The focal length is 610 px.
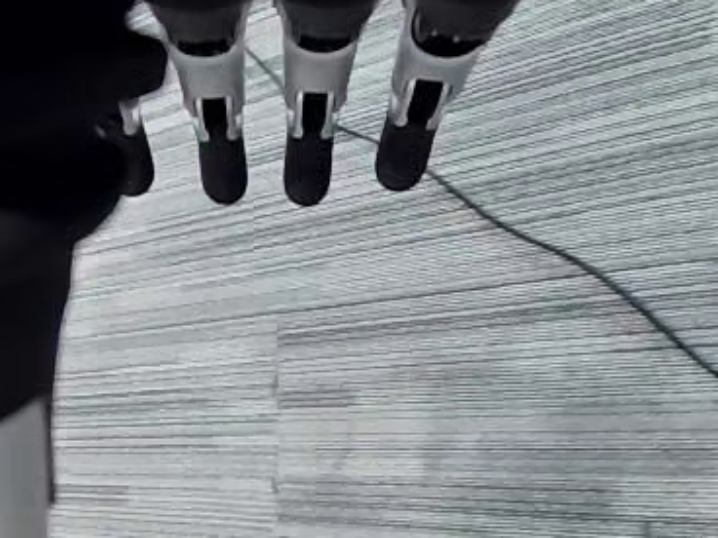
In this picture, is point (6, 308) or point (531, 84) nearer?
point (6, 308)

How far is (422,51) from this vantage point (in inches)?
5.40

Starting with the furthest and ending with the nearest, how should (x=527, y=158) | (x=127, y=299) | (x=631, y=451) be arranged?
(x=127, y=299), (x=527, y=158), (x=631, y=451)

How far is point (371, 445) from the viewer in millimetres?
590

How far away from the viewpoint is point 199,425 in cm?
67.2

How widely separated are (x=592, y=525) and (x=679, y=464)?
0.08m

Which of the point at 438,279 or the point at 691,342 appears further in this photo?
the point at 438,279

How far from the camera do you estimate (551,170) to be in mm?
595

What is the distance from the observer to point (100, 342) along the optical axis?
759mm

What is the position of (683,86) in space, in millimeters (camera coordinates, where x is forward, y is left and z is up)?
(572, -276, 154)

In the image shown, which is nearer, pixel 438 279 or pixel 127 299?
pixel 438 279

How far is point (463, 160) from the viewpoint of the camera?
0.63m

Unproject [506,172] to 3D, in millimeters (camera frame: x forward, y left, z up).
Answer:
(612, -139, 91)

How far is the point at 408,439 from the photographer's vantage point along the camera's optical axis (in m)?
0.58

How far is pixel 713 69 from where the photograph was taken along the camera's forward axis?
567 mm

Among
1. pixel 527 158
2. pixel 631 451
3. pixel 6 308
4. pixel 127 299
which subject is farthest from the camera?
pixel 127 299

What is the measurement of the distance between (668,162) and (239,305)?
0.44 meters

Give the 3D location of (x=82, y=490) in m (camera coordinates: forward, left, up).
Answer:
(0.714, 0.344, -0.276)

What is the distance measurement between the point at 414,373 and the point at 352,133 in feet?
0.90

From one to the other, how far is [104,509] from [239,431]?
0.21 m

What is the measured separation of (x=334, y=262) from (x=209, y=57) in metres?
0.51

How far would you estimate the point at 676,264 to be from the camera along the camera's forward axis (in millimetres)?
535

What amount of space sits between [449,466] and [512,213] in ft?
0.80
